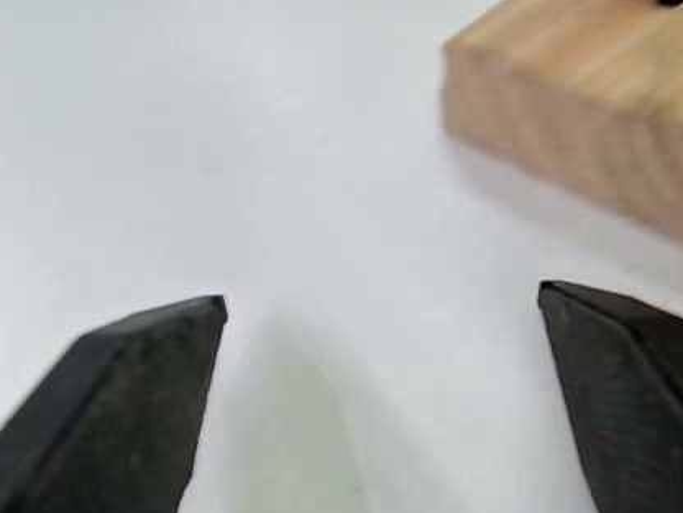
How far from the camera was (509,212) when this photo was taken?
0.12 m

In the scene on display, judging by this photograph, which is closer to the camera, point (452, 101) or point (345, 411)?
point (345, 411)

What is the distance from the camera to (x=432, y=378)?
0.10 metres

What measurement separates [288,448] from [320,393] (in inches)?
0.49

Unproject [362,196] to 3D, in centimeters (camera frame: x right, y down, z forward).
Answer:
(0.6, -1.6, 13.3)

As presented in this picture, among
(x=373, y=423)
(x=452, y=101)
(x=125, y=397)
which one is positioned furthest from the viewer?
(x=452, y=101)

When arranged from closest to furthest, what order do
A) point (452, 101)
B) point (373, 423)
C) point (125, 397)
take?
point (125, 397), point (373, 423), point (452, 101)

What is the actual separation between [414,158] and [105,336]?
9.5cm

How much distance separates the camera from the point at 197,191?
14.4 cm

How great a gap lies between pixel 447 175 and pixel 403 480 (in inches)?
3.10

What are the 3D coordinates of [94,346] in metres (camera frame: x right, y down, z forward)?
(-0.033, 0.012, 0.067)

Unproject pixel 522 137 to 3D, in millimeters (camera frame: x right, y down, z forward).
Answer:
(45, -29, 124)

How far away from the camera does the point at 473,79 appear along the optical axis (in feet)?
0.42

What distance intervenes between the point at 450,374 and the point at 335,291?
0.03m

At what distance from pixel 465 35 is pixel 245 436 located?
4.23 inches

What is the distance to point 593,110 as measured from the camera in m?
0.10

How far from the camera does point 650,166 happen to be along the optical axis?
0.331ft

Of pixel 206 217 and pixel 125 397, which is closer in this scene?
pixel 125 397

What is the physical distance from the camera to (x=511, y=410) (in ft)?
0.30

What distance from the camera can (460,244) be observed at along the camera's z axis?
0.388ft

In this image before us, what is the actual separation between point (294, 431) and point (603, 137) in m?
0.09

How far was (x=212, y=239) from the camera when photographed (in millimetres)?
132

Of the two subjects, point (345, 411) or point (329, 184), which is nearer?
point (345, 411)
